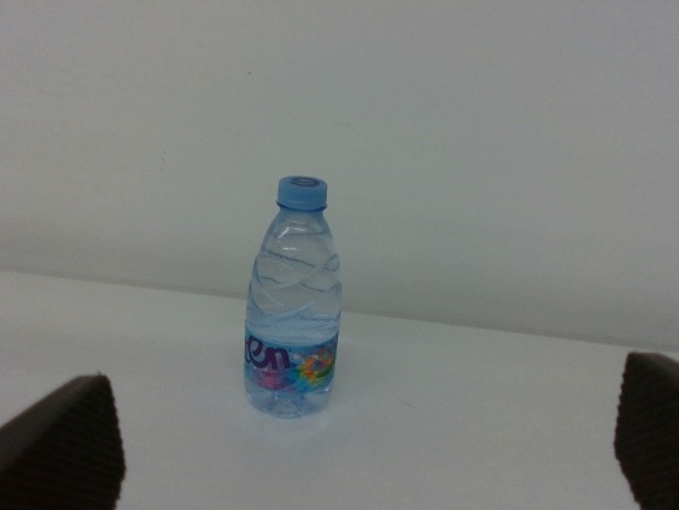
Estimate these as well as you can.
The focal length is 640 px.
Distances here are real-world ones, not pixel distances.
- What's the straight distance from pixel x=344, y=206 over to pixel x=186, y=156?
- approx. 0.162 meters
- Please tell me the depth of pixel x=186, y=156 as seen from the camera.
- approx. 0.622 meters
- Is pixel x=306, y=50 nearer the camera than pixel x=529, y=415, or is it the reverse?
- pixel x=529, y=415
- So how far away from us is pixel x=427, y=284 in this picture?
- approx. 0.655 meters
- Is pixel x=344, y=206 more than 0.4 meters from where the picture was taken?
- yes
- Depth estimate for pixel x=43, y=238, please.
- approx. 0.664 meters
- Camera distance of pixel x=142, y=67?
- approx. 0.593 meters
